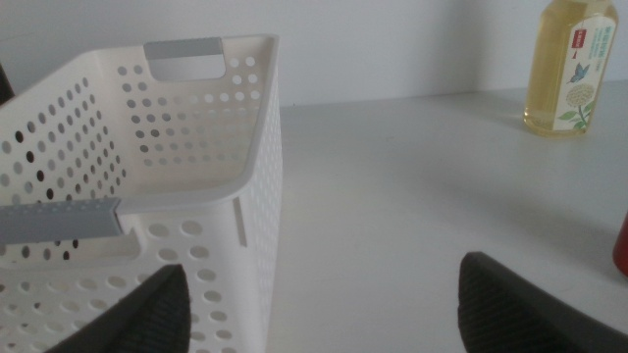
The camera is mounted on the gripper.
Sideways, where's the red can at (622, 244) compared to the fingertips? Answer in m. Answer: Right by 0.214 meters.
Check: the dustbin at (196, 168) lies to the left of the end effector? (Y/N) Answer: Y.
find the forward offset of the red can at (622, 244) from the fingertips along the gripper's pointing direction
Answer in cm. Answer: About 17.5 centimeters.
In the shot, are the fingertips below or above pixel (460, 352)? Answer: Above.
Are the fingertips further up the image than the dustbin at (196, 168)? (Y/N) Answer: N.
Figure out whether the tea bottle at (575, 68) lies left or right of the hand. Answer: Right.
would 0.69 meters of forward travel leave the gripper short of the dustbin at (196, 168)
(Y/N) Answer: N.
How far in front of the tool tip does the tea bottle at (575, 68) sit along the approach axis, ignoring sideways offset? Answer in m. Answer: About 0.355 meters.
